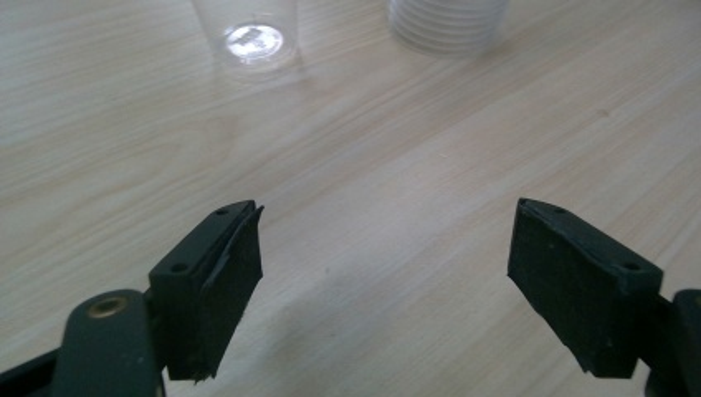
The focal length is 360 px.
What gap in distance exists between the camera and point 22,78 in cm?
18.7

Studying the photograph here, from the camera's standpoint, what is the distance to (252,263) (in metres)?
0.093

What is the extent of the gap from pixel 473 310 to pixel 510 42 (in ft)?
0.573

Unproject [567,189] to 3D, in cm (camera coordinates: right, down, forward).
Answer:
(10.3, -0.4, 17.0)

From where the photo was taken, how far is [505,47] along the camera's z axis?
222 millimetres

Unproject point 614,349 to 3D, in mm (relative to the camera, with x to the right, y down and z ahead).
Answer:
(50, 29, 67)

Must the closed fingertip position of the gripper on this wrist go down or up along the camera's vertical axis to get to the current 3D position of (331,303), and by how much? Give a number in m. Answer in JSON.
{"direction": "down", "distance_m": 0.032}

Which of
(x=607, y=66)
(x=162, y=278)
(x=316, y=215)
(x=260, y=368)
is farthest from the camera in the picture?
(x=607, y=66)

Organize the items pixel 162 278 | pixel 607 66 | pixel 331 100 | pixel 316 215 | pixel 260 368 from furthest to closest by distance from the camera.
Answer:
pixel 607 66
pixel 331 100
pixel 316 215
pixel 260 368
pixel 162 278

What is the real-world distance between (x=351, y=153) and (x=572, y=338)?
0.121m

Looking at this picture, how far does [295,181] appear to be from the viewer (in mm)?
164

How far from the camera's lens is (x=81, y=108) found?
17.9cm

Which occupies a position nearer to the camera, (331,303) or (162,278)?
(162,278)

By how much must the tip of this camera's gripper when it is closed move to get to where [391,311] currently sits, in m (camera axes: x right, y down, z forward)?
(0.006, 0.036, 0.023)

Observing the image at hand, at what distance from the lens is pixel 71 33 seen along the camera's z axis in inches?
8.16

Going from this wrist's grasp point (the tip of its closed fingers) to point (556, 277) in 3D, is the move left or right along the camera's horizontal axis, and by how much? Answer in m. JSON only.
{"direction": "right", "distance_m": 0.037}

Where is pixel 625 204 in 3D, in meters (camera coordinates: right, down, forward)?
(0.129, 0.003, 0.167)

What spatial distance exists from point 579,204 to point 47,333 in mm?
222

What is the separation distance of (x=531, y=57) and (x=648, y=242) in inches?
4.90

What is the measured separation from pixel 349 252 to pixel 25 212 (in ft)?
0.449

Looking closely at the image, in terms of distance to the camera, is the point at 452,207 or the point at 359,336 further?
the point at 452,207

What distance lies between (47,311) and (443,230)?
0.511ft

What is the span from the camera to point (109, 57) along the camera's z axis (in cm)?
19.9

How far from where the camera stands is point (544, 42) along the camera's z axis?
8.94 inches

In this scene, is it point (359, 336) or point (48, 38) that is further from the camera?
point (48, 38)

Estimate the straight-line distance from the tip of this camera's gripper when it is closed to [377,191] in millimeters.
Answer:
52

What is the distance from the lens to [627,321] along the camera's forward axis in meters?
0.065
